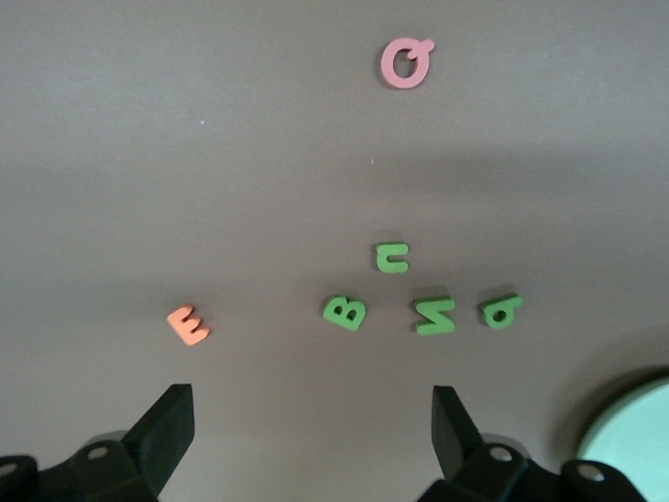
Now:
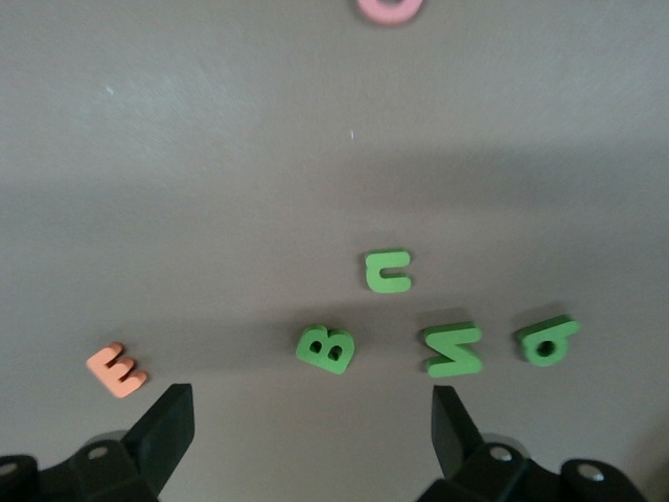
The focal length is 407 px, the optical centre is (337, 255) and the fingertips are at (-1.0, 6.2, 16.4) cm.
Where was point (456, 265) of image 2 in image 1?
[440, 254]
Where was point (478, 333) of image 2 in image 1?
[453, 303]
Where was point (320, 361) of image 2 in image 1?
[340, 321]
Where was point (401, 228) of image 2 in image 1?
[403, 227]
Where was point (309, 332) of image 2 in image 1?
[334, 299]
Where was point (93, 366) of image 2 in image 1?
[172, 321]
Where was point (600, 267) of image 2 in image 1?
[539, 259]
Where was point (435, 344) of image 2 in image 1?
[422, 311]
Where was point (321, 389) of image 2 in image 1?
[339, 342]
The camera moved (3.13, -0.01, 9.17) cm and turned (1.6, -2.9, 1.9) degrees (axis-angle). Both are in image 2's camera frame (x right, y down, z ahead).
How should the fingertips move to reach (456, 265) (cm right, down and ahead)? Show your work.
Same point in image 1: (440, 254)
Lens distortion: small
Corrected for the turn = (440, 254) rotated by (-1.6, 2.9, -1.9) degrees = (462, 262)
Shift in x = 462 - 456 = 6 px, too small to triangulate
Depth ≈ 23.1 cm
Right of the camera = (x - centre x) × depth / focal length = (456 - 337) × 23.1 / 407 = 6.8 cm
Down from the camera = (y - centre y) × depth / focal length = (265 - 255) × 23.1 / 407 = 0.6 cm
Offset = (right, down, depth) - fingertips = (6.8, 0.6, 23.1) - (-1.0, 6.2, 16.4) = (7.8, -5.6, 6.7) cm
Is that point where the fingertips would close? no
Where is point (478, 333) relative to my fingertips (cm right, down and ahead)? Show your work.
Same point in image 1: (453, 303)
Lens distortion: small
Corrected for the turn = (453, 303) rotated by (-1.6, 2.9, -1.9) degrees = (478, 311)
Shift in y = 311 - 333 = -22 px
Pixels from centre = 311 - 255 = 56 px
Depth = (focal length × move down - pixels from centre × move ahead) / shift = (407 × (-0.01) - 56 × 9.17) / (-22) = (-4.07 - 513.52) / (-22) = -517.59 / (-22) = 23.5 cm
Right of the camera = (x - centre x) × depth / focal length = (478 - 337) × 23.5 / 407 = 8.1 cm
Down from the camera = (y - centre y) × depth / focal length = (333 - 255) × 23.5 / 407 = 4.5 cm
Offset = (right, down, depth) - fingertips = (8.1, 4.5, 23.5) - (-1.0, 6.2, 16.4) = (9.1, -1.7, 7.1) cm
Is that point where the fingertips would close? no
